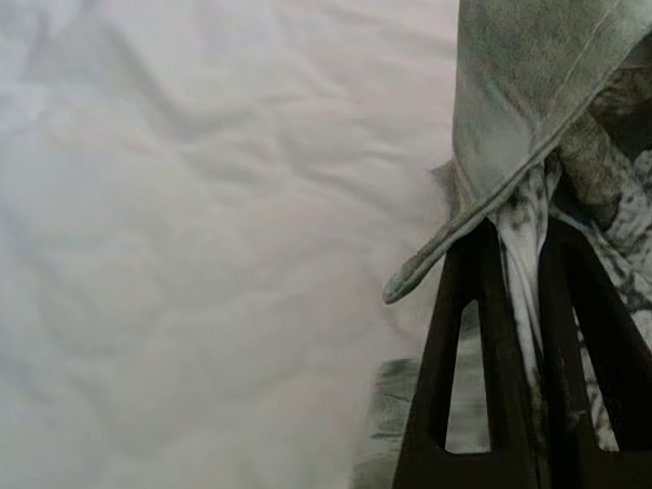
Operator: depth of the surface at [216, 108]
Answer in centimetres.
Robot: 54.7
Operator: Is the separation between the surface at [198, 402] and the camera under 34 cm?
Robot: Nope
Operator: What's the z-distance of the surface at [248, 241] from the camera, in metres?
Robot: 0.484
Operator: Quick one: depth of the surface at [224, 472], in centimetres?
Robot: 40.5
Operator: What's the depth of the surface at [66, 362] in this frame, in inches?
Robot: 17.4
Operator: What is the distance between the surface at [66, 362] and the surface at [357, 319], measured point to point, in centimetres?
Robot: 17.3
